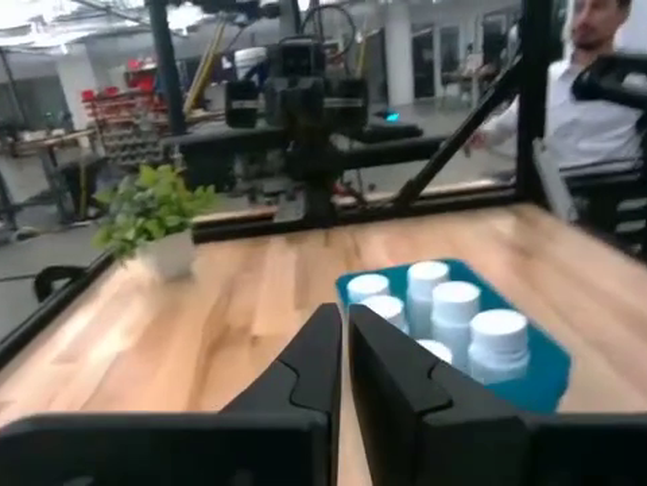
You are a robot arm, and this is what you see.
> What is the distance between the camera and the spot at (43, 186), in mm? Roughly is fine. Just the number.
3622
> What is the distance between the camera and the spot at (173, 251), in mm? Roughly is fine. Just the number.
609
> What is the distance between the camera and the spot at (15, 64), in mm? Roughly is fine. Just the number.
3940
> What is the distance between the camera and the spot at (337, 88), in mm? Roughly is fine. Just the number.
683
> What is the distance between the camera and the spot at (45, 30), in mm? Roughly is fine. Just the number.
3961
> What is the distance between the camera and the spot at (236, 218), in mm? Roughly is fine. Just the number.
793
